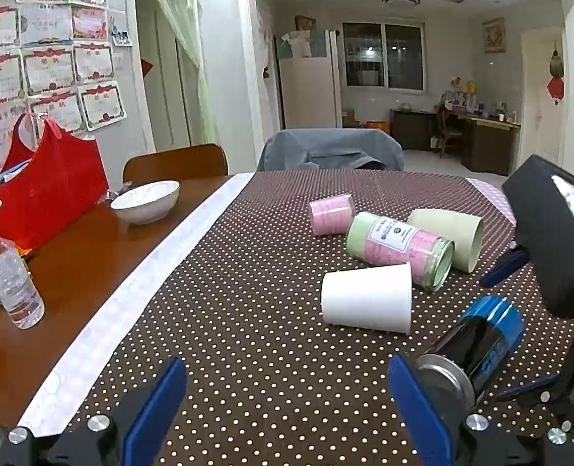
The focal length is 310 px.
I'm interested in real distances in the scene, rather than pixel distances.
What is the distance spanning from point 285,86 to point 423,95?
230.5 centimetres

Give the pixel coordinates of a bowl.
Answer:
(147, 201)

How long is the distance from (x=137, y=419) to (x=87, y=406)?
0.244m

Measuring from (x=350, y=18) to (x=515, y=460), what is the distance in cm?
529.0

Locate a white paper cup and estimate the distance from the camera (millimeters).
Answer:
[369,296], 273 millimeters

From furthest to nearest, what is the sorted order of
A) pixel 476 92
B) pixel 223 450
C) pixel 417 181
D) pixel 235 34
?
pixel 476 92
pixel 235 34
pixel 417 181
pixel 223 450

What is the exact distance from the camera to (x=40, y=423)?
0.630 feet

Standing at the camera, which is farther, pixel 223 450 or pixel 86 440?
pixel 223 450

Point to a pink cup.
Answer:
[331, 213]

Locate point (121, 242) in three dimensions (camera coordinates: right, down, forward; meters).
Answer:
(-0.326, 0.010, 0.553)

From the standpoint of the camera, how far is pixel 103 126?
113.1cm

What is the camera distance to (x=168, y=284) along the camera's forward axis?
1.330 ft

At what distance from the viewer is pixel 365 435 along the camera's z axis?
0.632 ft

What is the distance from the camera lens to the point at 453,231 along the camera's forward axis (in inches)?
14.01

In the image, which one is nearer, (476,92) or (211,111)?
(211,111)

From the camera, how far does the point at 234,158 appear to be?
2.457 m

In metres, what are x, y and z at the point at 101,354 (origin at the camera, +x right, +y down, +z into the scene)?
(-0.213, 0.130, 0.287)

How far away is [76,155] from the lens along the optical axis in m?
0.749

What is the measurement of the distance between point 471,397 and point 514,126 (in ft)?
13.574

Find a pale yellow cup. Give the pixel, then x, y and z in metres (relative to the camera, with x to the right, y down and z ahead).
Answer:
(464,234), at (0.222, -0.005, 0.345)

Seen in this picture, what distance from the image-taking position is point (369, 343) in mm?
281
